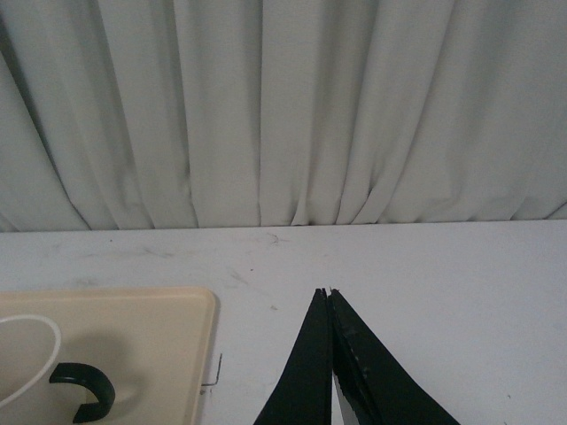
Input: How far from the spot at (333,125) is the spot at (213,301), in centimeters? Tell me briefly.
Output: The spot at (213,301) and the spot at (333,125) are 27.8 centimeters apart.
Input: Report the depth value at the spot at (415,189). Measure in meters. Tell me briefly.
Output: Seen from the camera, the spot at (415,189) lies at a depth of 0.542 meters.
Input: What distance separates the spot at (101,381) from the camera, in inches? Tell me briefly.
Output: The spot at (101,381) appears at a camera distance of 10.9 inches.
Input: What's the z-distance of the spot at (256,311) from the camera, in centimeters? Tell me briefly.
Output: The camera sees the spot at (256,311) at a depth of 43.1 centimeters.
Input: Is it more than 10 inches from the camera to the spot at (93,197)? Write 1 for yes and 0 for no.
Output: 1
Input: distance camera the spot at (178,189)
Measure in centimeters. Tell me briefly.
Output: The camera is separated from the spot at (178,189) by 52.9 centimeters.
